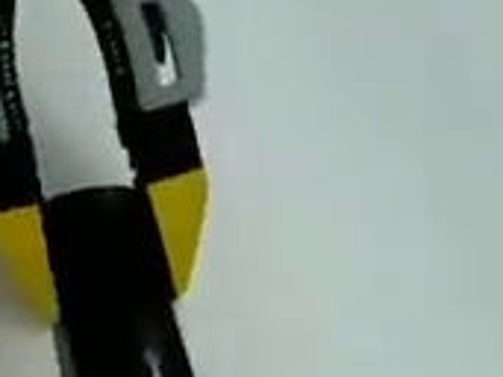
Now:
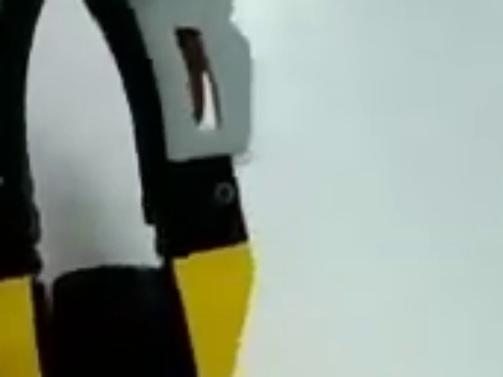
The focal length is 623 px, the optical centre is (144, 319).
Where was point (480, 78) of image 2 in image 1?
out of view
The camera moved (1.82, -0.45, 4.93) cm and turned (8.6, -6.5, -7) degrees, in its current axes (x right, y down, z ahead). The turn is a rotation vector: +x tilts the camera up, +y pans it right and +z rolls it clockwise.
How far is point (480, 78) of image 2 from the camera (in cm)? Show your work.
Same point in image 1: out of view, so can't triangulate
Depth by eye ≈ 31.0 cm
